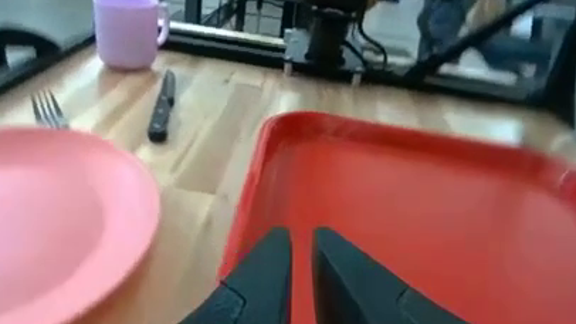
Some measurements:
Please report the distance between the fingertips and the tray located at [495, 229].
[A] 17.1 cm
[B] 8.0 cm
[C] 36.8 cm
C
How far must I translate sideways so my jaws align with the black-handled knife?
[A] left 12.5 cm
[B] right 12.5 cm
A
How much farther forward along the gripper's axis is the black-handled knife than the fingertips?
[A] 197.1 cm
[B] 113.9 cm
[C] 38.0 cm
[D] 65.8 cm
C
